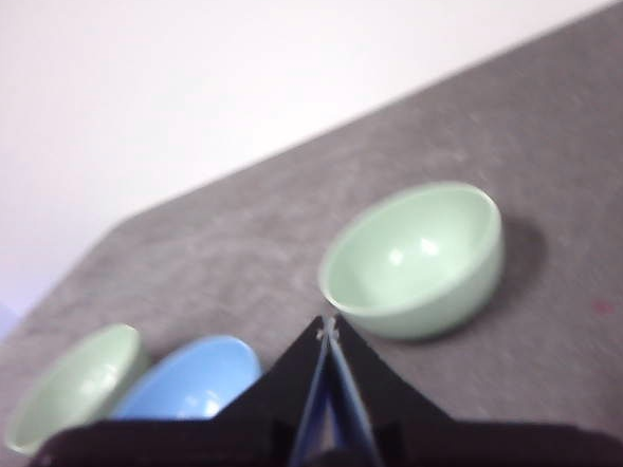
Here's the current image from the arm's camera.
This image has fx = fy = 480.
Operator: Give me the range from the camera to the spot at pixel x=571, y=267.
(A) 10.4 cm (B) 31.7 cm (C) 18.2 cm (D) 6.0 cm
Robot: (B)
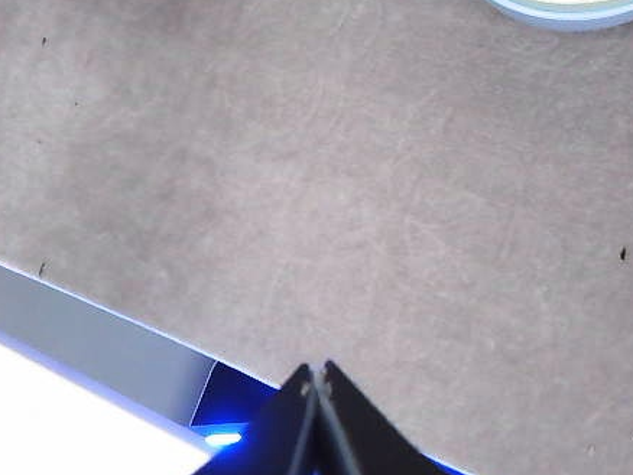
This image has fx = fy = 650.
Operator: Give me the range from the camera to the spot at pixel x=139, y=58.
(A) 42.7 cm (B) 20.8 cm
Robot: (A)
